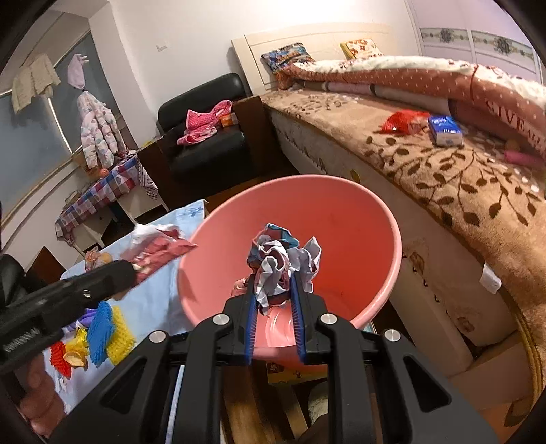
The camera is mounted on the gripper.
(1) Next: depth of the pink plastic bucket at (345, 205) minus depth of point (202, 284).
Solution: about 36 millimeters
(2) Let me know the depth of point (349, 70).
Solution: about 628 millimeters
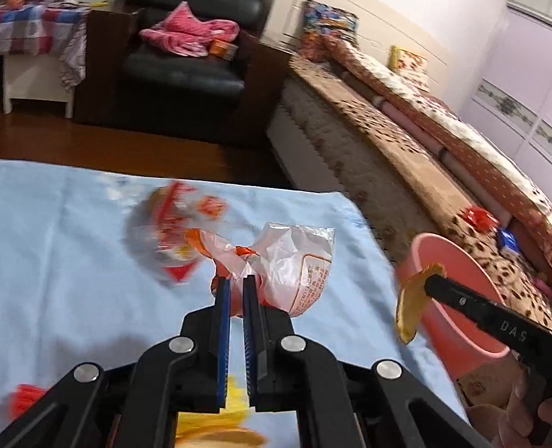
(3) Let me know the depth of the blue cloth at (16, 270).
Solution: about 183 millimeters
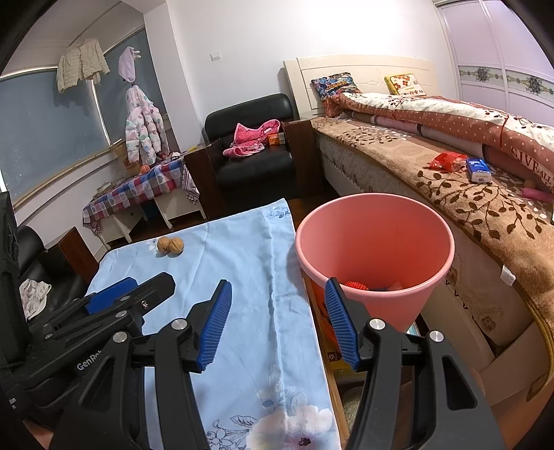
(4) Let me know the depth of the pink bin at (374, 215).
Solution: about 356 millimeters
